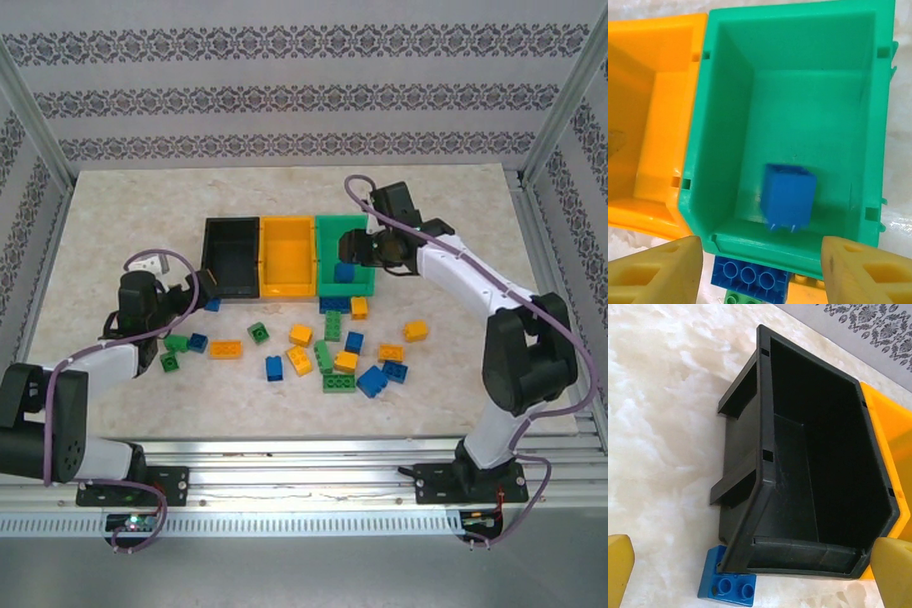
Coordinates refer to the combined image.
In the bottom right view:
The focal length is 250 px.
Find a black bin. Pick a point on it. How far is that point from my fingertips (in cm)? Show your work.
Where the fingertips would meet: pixel (752, 549), depth ~ 9.4 cm
Black bin: pixel (817, 462), depth ~ 26.1 cm
Forward = object depth - fingertip depth = 26.1 - 9.4 = 16.7 cm
Right of the fingertips ~ 7.0 cm
Down from the fingertips ~ -3.0 cm
Distance = sqrt(forward**2 + right**2 + down**2) = sqrt(16.7**2 + 7.0**2 + (-3.0)**2) = 18.4 cm
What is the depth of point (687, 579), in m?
0.163
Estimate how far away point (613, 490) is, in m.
0.164
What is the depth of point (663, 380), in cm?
22.5
